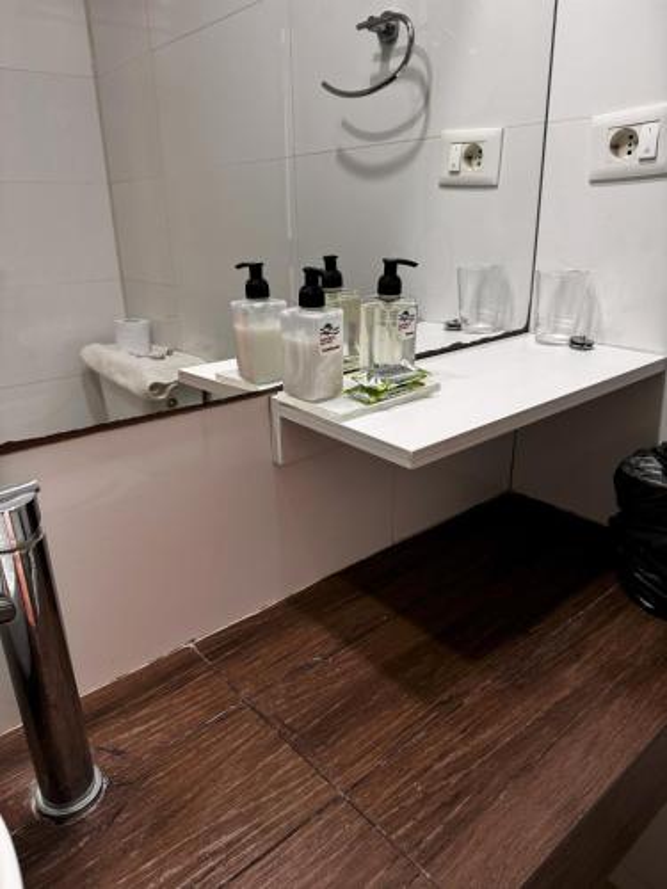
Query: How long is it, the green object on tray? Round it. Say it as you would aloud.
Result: ten centimetres
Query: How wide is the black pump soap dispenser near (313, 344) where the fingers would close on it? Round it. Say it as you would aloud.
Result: seven centimetres
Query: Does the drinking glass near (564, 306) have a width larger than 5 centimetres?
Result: yes
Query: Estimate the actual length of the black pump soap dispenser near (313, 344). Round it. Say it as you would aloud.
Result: fifteen centimetres
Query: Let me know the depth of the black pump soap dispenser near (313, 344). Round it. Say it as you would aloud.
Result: ninety-three centimetres
